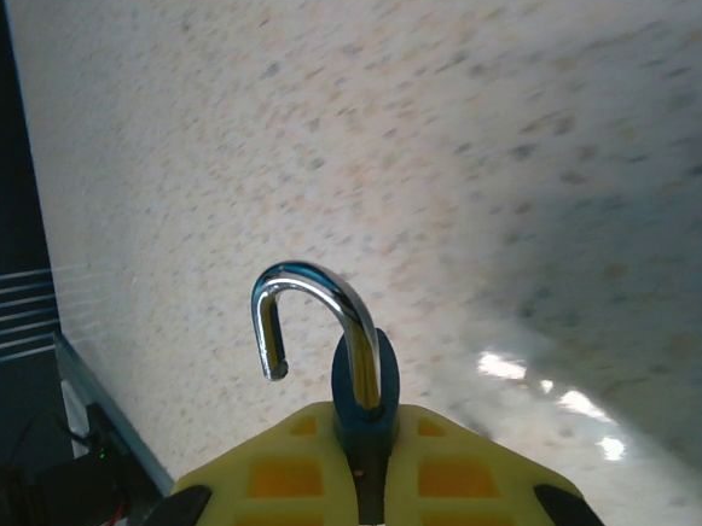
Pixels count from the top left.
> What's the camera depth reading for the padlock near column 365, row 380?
0.074 meters.
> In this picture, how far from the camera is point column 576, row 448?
0.099 meters.
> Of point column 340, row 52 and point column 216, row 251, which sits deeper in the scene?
Point column 216, row 251.
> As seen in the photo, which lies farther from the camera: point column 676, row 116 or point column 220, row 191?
Point column 220, row 191.
